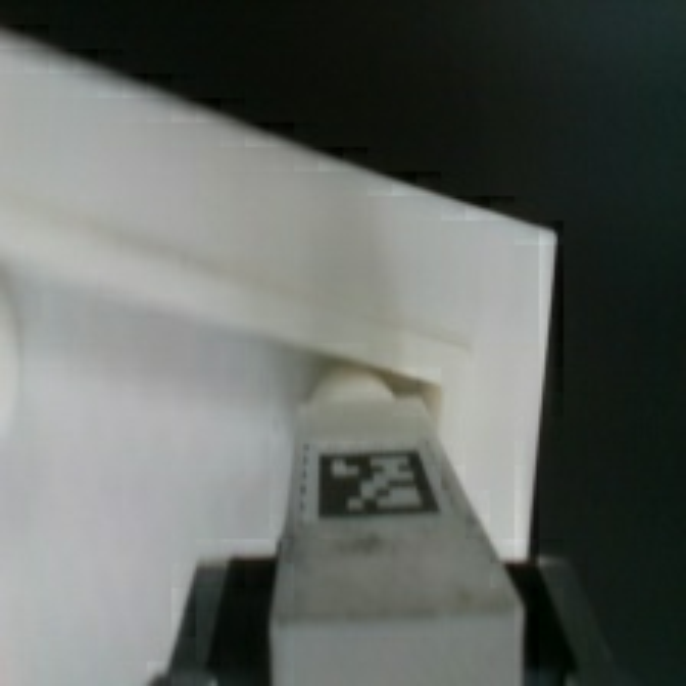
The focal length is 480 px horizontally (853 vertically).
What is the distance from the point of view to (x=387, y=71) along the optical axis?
14.7 cm

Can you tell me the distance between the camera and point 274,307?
0.123 m

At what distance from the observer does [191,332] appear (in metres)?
0.145

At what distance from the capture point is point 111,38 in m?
0.140

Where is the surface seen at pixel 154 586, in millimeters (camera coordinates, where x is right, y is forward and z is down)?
(-59, 148, 43)

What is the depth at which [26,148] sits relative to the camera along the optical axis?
0.117 metres

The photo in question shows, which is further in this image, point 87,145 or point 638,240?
point 638,240

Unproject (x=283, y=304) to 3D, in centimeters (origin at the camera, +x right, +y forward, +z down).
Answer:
(-1.7, 12.3, -0.5)

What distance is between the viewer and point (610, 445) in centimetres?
16.0

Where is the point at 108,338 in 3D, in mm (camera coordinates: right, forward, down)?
(-71, 143, 0)

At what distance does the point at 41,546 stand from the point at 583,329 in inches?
6.77

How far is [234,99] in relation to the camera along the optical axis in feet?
0.471

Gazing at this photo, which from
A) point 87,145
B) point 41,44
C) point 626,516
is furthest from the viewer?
point 626,516

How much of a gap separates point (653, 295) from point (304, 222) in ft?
0.383

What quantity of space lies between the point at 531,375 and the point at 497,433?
0.012 meters

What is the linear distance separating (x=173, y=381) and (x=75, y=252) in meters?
0.035

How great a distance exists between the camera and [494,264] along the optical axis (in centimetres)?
12.6

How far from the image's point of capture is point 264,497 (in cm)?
14.9

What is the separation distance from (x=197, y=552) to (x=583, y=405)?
12.5 centimetres

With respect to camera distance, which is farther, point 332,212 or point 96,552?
point 96,552

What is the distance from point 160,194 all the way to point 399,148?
7.0cm

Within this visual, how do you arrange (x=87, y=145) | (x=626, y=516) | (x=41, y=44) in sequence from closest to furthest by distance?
(x=87, y=145)
(x=41, y=44)
(x=626, y=516)

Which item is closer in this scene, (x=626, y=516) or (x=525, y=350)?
(x=525, y=350)
